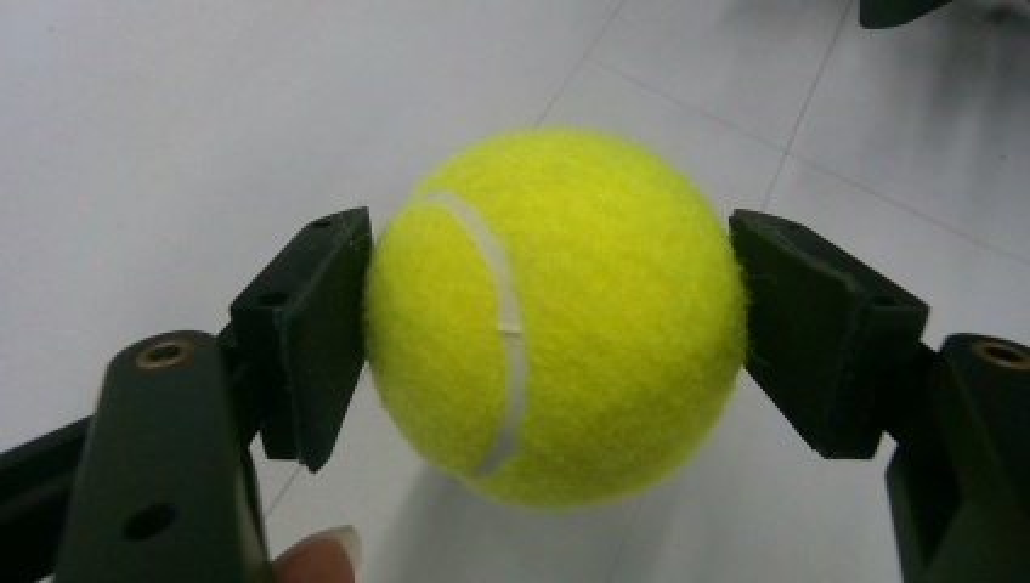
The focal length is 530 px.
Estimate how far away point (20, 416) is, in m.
0.150
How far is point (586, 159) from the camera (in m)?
0.089
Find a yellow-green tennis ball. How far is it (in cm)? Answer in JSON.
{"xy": [555, 309], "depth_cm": 8.0}
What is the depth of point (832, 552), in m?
0.155
